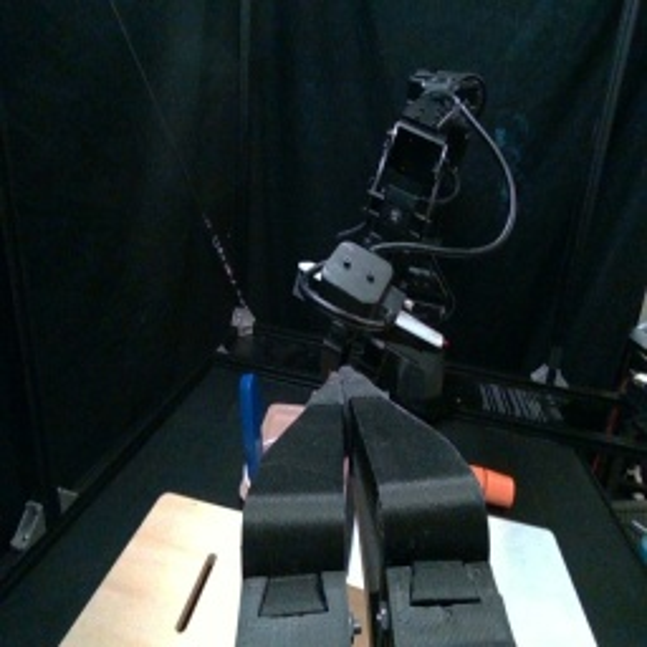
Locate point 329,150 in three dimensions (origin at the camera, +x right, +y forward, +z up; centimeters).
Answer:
(1.3, 89.5, 31.1)

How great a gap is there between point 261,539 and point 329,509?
13 millimetres

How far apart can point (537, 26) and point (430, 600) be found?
3.118 feet

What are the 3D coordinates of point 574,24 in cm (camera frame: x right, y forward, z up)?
(49.2, 75.6, 45.0)

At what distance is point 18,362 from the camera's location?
42.2 cm

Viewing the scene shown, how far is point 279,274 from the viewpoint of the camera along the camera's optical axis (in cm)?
99.5

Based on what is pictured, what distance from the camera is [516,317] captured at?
91.2 cm

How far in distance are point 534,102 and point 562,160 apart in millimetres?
109

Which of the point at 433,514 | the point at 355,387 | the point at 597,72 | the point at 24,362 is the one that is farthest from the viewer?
the point at 597,72

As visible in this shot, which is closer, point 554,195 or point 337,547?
point 337,547

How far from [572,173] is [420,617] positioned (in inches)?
37.40

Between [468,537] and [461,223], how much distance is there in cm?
89.2

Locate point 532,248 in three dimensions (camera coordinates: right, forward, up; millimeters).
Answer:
(468, 870, 137)

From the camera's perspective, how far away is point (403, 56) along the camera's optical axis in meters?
0.829

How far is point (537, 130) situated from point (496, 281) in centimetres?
25.3

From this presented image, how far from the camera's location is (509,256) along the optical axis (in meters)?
0.886

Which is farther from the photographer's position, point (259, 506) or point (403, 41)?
point (403, 41)

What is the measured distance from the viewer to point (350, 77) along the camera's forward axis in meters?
0.852

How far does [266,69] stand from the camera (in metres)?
0.878

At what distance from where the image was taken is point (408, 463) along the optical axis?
0.271 ft

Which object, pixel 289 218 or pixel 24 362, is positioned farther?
pixel 289 218

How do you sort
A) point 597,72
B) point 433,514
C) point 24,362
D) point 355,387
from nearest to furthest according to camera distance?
point 433,514 → point 355,387 → point 24,362 → point 597,72

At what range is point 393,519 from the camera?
7.4 cm
